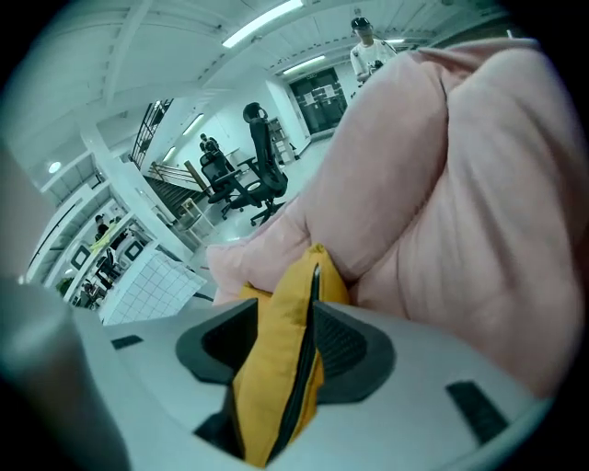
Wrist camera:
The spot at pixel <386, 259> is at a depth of 141 mm.
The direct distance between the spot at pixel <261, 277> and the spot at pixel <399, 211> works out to 294 mm.
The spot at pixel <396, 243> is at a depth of 132 mm.
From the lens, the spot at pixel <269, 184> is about 1115 mm away.
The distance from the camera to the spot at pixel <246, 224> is 1854 mm.
